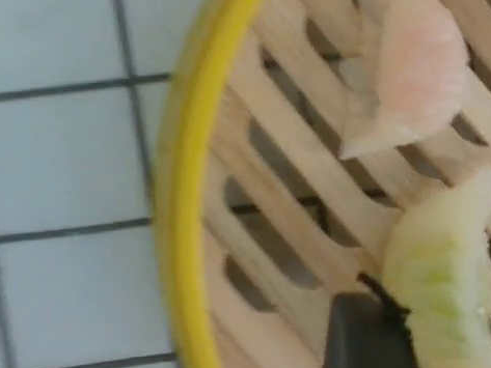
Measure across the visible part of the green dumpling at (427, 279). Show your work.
Real size ~ 2.8 cm
Opposite edges: (381, 281), (487, 278)
Size in the image = sqrt((487 - 381)**2 + (281 - 278)**2) = 106 px
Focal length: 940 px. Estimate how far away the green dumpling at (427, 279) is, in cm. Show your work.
Depth = focal length * real size / size in the image = 940 * 2.8 / 106 = 24.8 cm
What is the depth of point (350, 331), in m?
0.103
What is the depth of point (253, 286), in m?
0.255
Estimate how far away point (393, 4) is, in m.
0.238
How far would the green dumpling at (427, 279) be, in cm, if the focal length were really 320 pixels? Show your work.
Depth = focal length * real size / size in the image = 320 * 2.8 / 106 = 8.5 cm
